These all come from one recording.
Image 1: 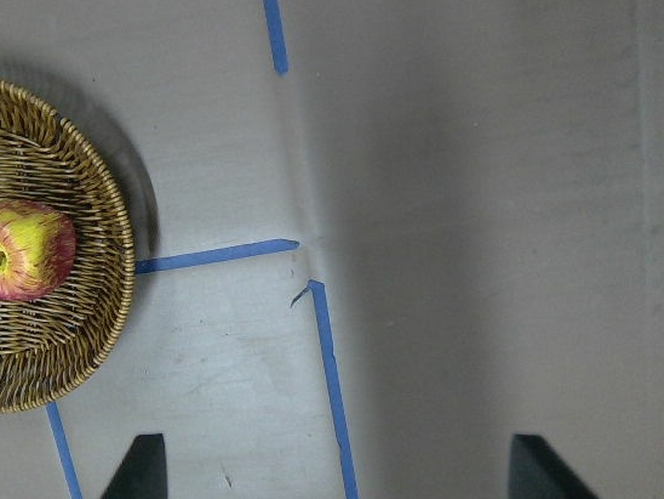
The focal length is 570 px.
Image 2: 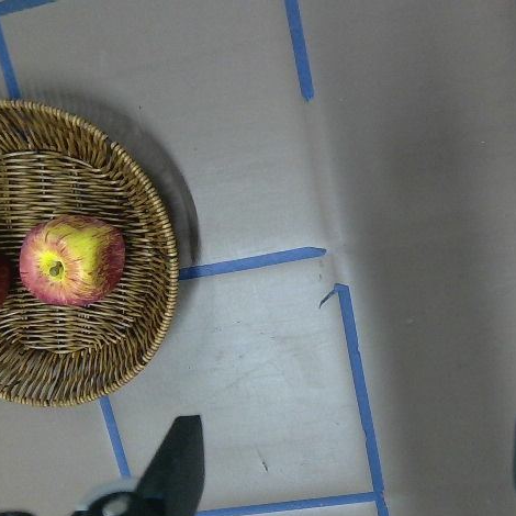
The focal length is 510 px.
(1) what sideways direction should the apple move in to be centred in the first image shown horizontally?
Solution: right
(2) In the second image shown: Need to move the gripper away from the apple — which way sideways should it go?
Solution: right
